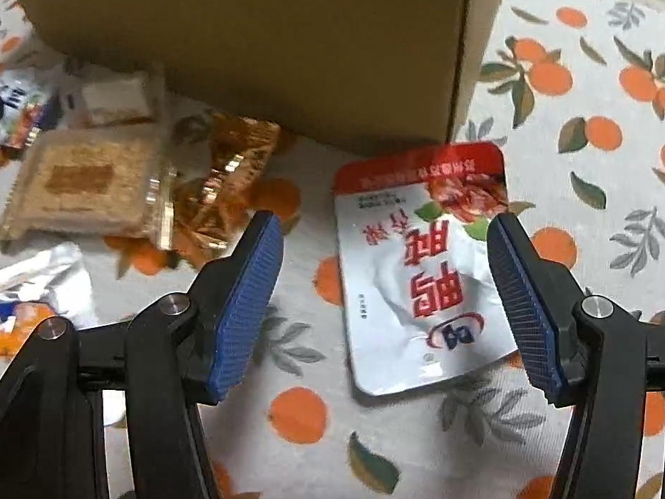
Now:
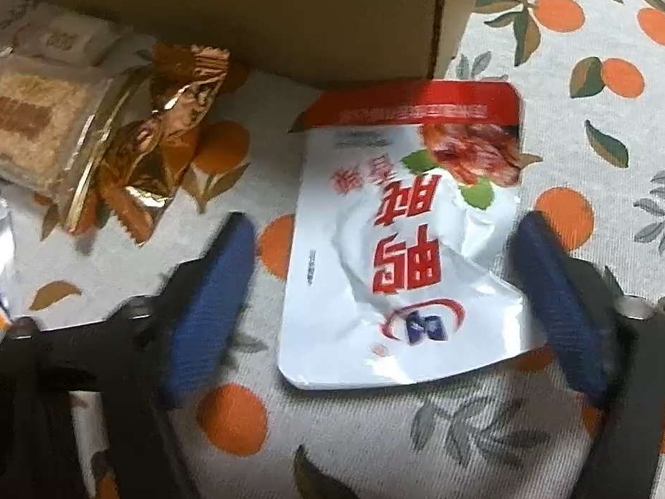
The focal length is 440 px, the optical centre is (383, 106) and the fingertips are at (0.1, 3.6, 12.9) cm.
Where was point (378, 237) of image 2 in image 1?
[410, 275]
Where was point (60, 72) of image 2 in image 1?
[110, 135]
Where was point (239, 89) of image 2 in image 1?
[286, 153]
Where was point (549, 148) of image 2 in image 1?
[541, 196]
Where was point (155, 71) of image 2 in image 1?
[213, 136]
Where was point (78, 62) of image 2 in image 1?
[133, 124]
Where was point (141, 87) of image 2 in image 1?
[199, 147]
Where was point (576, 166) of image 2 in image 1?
[562, 210]
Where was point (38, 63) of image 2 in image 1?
[85, 132]
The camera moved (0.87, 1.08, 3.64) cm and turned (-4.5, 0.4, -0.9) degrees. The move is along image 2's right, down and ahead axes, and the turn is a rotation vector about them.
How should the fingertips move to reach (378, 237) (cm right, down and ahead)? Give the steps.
Same point in image 1: (410, 275)
Lens distortion: too large to triangulate
Estimated depth ≈ 11.2 cm
Right of the camera = (x − centre x) × depth / focal length = (378 − 383) × 11.2 / 440 = -0.1 cm
Down from the camera = (y − centre y) × depth / focal length = (237 − 106) × 11.2 / 440 = 3.3 cm
Offset = (right, down, depth) − fingertips = (-0.1, 3.3, 11.2) − (0.1, 3.6, 12.9) = (-0.2, -0.3, -1.7) cm
Would closing now pinch that exact spot? yes
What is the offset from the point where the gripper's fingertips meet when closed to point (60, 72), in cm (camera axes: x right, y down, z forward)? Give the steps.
Same point in image 1: (110, 135)
Lens distortion: too large to triangulate
Estimated depth ≈ 13.7 cm
Right of the camera ≈ -12.5 cm
Down from the camera ≈ -1.3 cm
Offset = (right, down, depth) − fingertips = (-12.5, -1.3, 13.7) − (0.1, 3.6, 12.9) = (-12.6, -4.9, 0.8) cm
Would closing now pinch that exact spot? no
